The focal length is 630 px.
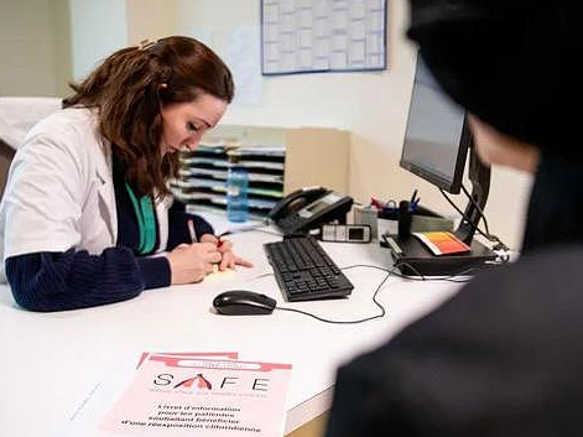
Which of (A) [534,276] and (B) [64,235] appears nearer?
(A) [534,276]

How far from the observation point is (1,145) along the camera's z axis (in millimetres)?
1795

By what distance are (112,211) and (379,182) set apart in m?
1.15

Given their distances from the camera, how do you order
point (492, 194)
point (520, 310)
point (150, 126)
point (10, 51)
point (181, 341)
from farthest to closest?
point (10, 51)
point (492, 194)
point (150, 126)
point (181, 341)
point (520, 310)

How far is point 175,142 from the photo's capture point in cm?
149

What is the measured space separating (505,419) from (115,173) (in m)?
1.33

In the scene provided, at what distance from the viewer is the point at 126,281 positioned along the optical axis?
123 centimetres

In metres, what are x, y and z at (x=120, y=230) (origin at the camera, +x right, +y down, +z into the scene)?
(-0.40, 0.03, 1.50)

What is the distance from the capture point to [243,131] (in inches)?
105

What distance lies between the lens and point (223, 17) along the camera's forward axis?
8.74ft

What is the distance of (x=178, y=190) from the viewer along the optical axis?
2.61m

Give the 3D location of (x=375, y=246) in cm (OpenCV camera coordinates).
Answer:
(23, 8, 171)

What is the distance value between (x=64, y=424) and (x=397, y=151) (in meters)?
1.68

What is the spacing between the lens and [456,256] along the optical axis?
54.8 inches

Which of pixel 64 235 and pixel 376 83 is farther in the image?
pixel 376 83

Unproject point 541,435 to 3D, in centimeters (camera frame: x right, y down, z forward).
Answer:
(10, 9, 24)

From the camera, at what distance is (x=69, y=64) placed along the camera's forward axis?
10.8 feet

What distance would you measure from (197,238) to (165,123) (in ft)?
1.27

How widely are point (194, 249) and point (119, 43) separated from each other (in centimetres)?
175

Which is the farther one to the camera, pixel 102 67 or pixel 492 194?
pixel 492 194

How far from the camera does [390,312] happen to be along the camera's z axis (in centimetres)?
117

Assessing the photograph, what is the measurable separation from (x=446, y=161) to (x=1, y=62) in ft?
8.89

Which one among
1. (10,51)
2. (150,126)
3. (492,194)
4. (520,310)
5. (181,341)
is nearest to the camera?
(520,310)
